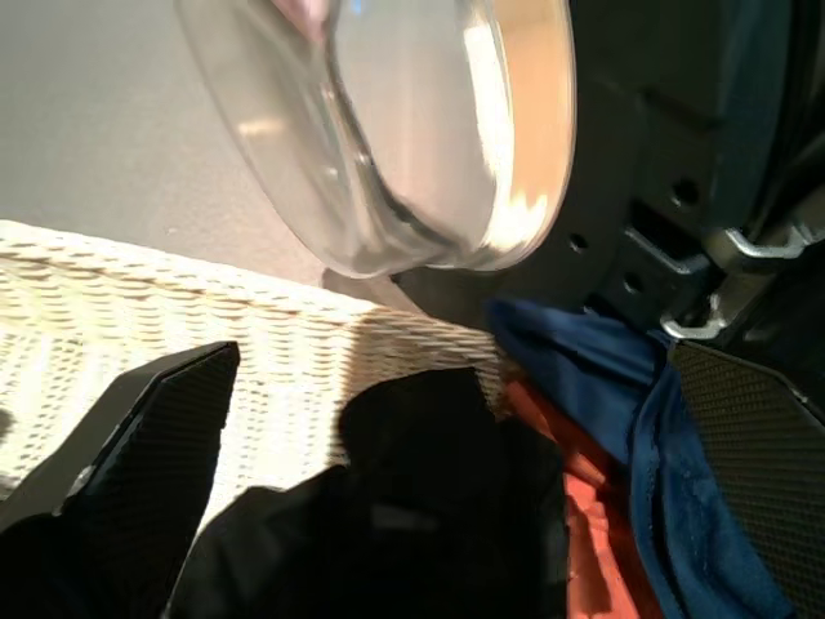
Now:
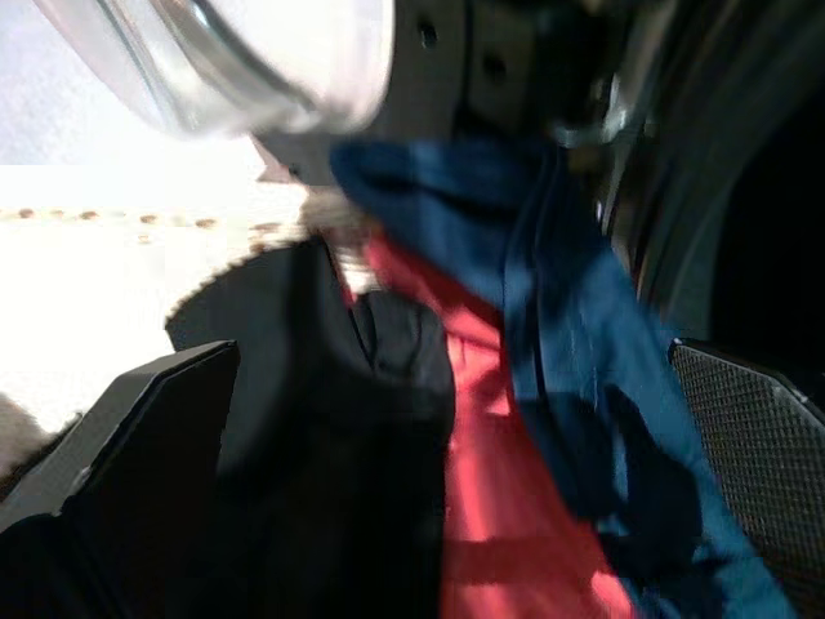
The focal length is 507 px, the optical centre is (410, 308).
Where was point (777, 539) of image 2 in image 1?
on the gripper
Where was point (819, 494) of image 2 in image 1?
on the gripper
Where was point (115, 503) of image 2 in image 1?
on the gripper
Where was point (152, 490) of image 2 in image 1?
on the gripper
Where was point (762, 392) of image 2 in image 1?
on the gripper
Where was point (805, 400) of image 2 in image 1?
on the gripper
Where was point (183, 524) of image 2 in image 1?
on the gripper
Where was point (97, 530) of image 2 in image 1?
on the gripper
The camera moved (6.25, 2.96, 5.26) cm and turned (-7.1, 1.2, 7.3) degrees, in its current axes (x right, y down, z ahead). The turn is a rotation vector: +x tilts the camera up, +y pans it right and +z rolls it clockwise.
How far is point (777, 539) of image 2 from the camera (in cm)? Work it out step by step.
In image 1: it moves with the camera, so can't triangulate
Depth by eye ≈ 7.3 cm
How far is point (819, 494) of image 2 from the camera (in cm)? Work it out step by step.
In image 1: it moves with the camera, so can't triangulate
Depth by eye ≈ 6.8 cm
